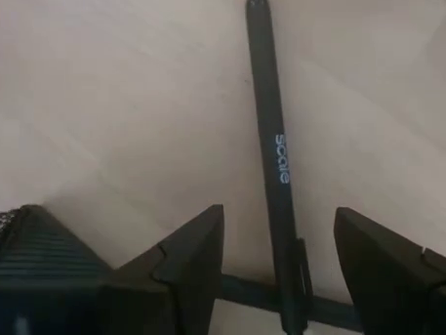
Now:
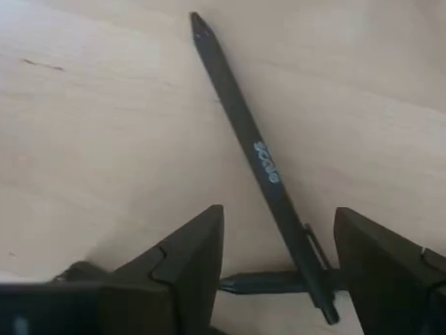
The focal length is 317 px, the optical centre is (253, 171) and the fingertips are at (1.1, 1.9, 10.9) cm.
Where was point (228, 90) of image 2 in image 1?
[266, 71]
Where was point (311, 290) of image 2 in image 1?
[284, 312]
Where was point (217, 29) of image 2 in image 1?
[271, 2]
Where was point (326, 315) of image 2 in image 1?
out of view
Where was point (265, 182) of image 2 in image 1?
[274, 179]
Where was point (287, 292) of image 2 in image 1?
[258, 307]
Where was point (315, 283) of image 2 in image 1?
[290, 304]
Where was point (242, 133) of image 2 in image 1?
[264, 121]
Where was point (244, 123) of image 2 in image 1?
[270, 112]
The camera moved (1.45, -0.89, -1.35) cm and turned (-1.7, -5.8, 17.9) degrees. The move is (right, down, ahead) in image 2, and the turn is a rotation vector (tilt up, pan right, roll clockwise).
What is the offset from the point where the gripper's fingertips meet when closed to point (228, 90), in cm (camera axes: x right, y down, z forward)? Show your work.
In image 1: (266, 71)
Lens distortion: small
Corrected for the turn = (266, 71) rotated by (1.7, 5.8, -17.9) degrees = (265, 56)
Disparity in x = 265 − 228 = 37 px
Pixels from centre = 265 − 253 = 12 px
Depth = (focal length × move right − pixels from centre × move ahead) / disparity = (317 × 1.45 − 12 × (-1.35)) / 37 = (459.65 − (-16.2)) / 37 = 475.85 / 37 = 12.9 cm
Right of the camera = (x − centre x) × depth / focal length = (228 − 253) × 12.9 / 317 = -1.0 cm
Down from the camera = (y − centre y) × depth / focal length = (90 − 171) × 12.9 / 317 = -3.3 cm
From the fingertips = (right, down, depth) − fingertips = (-1.0, -3.3, 12.9) − (1.1, 1.9, 10.9) = (-2.1, -5.2, 2.0) cm
Would the fingertips close on that exact spot? no
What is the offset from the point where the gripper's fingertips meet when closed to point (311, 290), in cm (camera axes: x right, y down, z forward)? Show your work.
In image 1: (284, 312)
Lens distortion: small
Corrected for the turn = (284, 312) rotated by (1.7, 5.8, -17.9) degrees = (357, 283)
Disparity in x = 357 − 311 = 46 px
Pixels from centre = 357 − 253 = 104 px
Depth = (focal length × move right − pixels from centre × move ahead) / disparity = (317 × 1.45 − 104 × (-1.35)) / 46 = (459.65 − (-140.4)) / 46 = 600.05 / 46 = 13.0 cm
Right of the camera = (x − centre x) × depth / focal length = (311 − 253) × 13.0 / 317 = 2.4 cm
Down from the camera = (y − centre y) × depth / focal length = (290 − 171) × 13.0 / 317 = 4.9 cm
From the fingertips = (right, down, depth) − fingertips = (2.4, 4.9, 13.0) − (1.1, 1.9, 10.9) = (1.3, 3.0, 2.1) cm
Would the fingertips close on that exact spot? no
